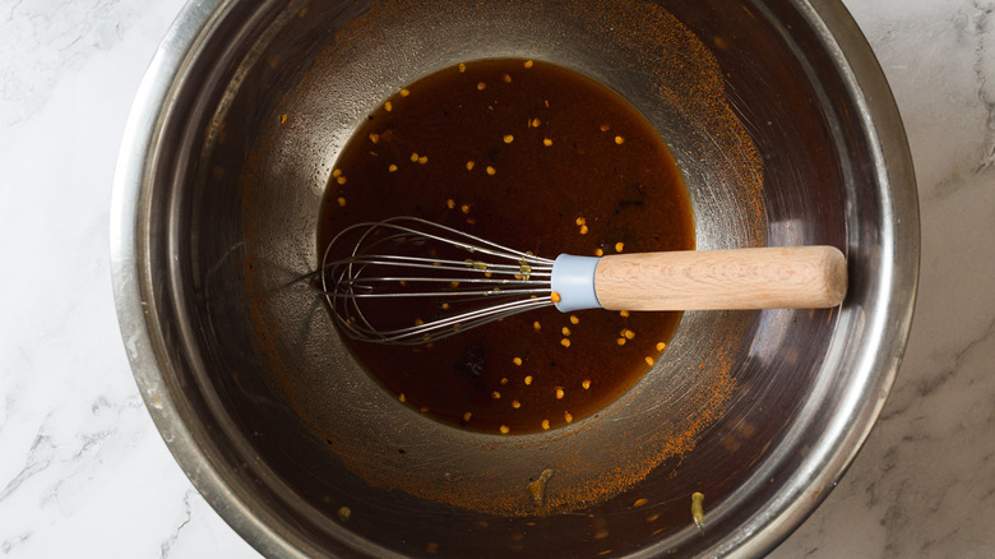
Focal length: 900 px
the whisk wire loop at (x=426, y=278) measured length (centimetres) = 9.9
the wooden whisk handle at (x=722, y=280) measured length (centimetres) = 8.3
the whisk at (x=515, y=282) measured length (centimetres) = 21.3
true width of the whisk wire loop at (x=426, y=278) (centimetres) = 5.2
